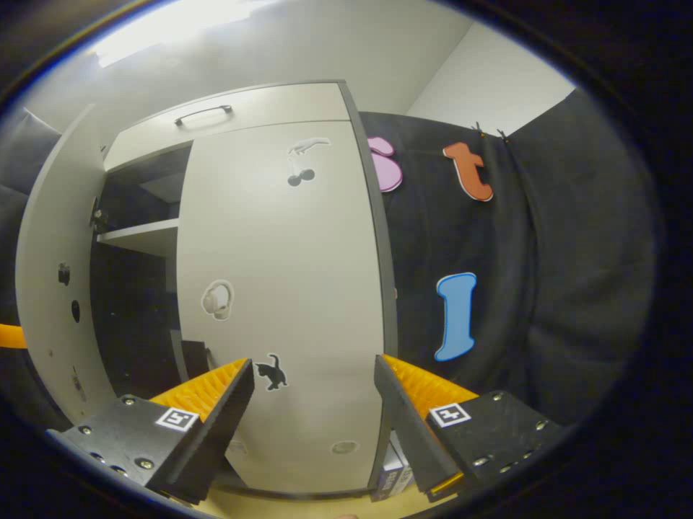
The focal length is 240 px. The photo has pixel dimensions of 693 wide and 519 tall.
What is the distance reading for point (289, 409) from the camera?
224mm

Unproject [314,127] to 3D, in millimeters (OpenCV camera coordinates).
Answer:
(-39, -222, 291)

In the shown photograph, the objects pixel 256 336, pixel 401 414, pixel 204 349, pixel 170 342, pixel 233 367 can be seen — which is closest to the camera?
pixel 401 414

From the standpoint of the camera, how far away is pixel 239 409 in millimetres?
95

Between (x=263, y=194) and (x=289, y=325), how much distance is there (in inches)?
7.04

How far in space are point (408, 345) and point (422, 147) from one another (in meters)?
0.720

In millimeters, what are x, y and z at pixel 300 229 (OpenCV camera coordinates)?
(-52, -39, 258)

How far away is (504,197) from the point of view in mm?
707

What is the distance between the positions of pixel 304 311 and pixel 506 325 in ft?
2.488

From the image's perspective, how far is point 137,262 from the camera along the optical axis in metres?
0.372

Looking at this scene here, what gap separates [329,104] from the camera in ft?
1.018

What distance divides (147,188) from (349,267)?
0.518 m

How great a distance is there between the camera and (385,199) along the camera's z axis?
63.5 centimetres

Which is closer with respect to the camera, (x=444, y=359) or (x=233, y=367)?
(x=233, y=367)

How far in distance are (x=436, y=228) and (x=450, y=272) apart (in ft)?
0.483

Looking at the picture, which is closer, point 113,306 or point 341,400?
point 341,400

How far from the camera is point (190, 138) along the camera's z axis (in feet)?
0.885

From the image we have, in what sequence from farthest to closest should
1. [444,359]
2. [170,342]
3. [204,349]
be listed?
[444,359] → [170,342] → [204,349]

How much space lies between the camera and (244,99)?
300 millimetres

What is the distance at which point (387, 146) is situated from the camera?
0.671 meters

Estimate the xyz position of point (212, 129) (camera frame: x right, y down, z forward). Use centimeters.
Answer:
(-20.7, -24.7, 27.6)

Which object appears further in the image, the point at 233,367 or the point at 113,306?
the point at 113,306

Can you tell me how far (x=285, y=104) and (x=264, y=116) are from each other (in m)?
0.050
